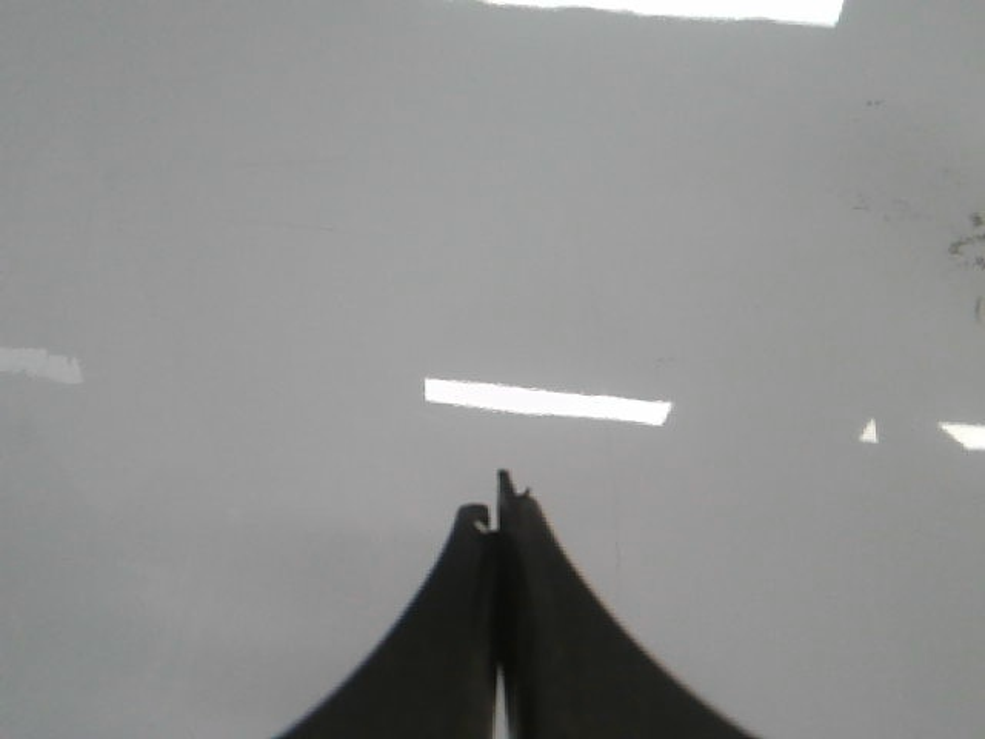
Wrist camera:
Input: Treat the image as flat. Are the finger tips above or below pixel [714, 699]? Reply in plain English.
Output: In the image, the finger tips are above pixel [714, 699].
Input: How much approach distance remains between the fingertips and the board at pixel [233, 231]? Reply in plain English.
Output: Only counting the approach direction, the board at pixel [233, 231] is forward of the fingertip plane by 282 mm.
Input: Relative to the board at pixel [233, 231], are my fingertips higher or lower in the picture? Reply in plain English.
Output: The fingertips are lower in the picture.
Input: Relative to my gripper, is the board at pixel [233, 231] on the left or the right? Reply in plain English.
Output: For alignment with the board at pixel [233, 231], the direction of travel is left.
